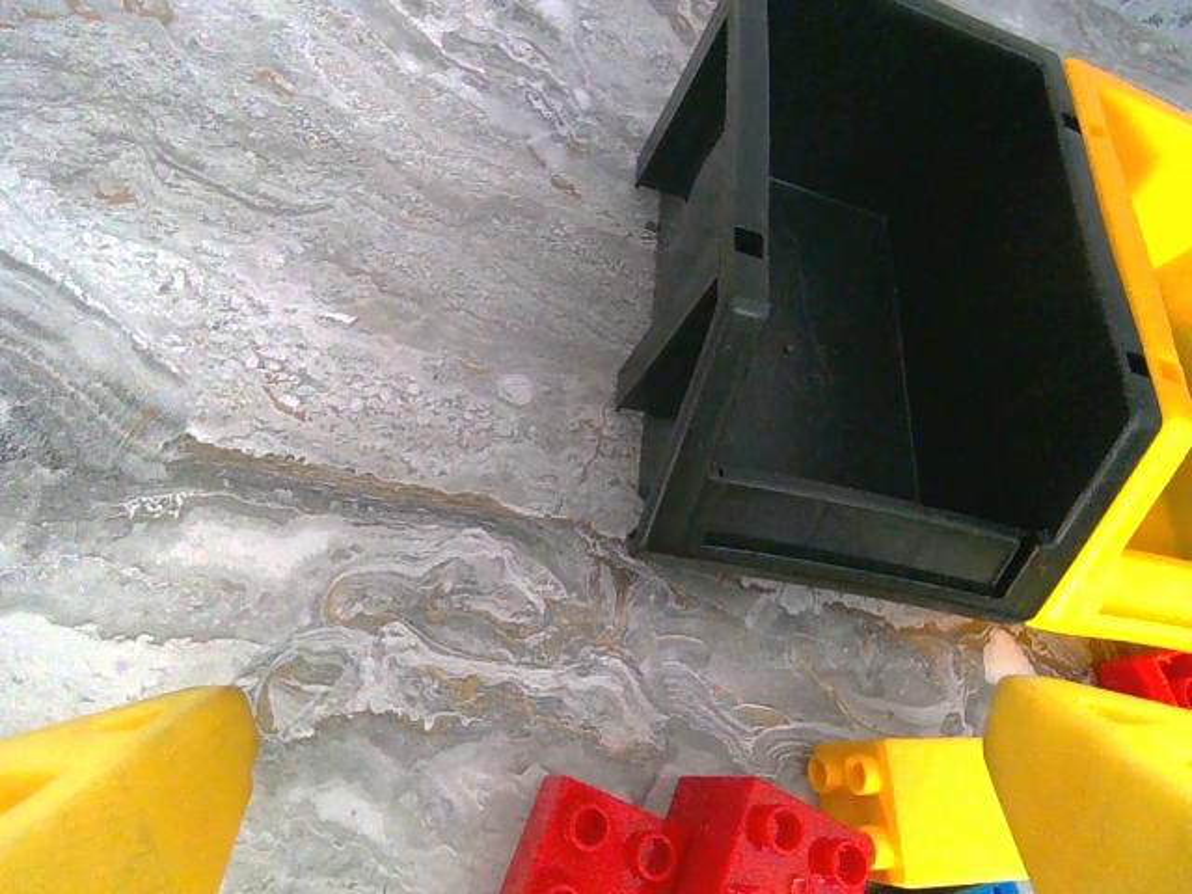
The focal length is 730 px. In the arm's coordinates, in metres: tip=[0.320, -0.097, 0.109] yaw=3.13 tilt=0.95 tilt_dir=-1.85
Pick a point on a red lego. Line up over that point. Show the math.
Red lego: at (589, 842)
Going straight down, the gripper lands at: (479, 761)
Error right in the picture ≈ 0.021 m
Error up in the picture ≈ -0.016 m
Picture right, in the arm's axes = (cos(yaw), sin(yaw)) = (cos(3.13), sin(3.13)) = (-1.000, 0.012)
Picture up, in the arm's axes = (-sin(yaw), cos(yaw)) = (-0.012, -1.000)
Move = error right × picture right + error up × picture up = 0.021 × (-1.000, 0.012) + (-0.016) × (-0.012, -1.000) = (-0.021, 0.016) m
Target = tip + move = (0.320, -0.097) + (-0.021, 0.016) = (0.299, -0.081) m
Distance to move = √((-0.021)² + 0.016²) = 0.026 m
Already lined up (within 0.02 m)? 0.026 ≥ 0.02, so no
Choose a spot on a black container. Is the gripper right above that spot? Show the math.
Black container: at (887, 377)
Going straight down, the gripper lands at: (479, 761)
Error right in the picture ≈ 0.135 m
Error up in the picture ≈ 0.131 m
Picture right, in the arm's axes = (cos(yaw), sin(yaw)) = (cos(3.13), sin(3.13)) = (-1.000, 0.012)
Picture up, in the arm's axes = (-sin(yaw), cos(yaw)) = (-0.012, -1.000)
Move = error right × picture right + error up × picture up = 0.135 × (-1.000, 0.012) + 0.131 × (-0.012, -1.000) = (-0.137, -0.129) m
Target = tip + move = (0.320, -0.097) + (-0.137, -0.129) = (0.183, -0.226) m
Distance to move = √((-0.137)² + (-0.129)²) = 0.188 m
Lined up (within 0.02 m)? 0.188 ≥ 0.02, so no
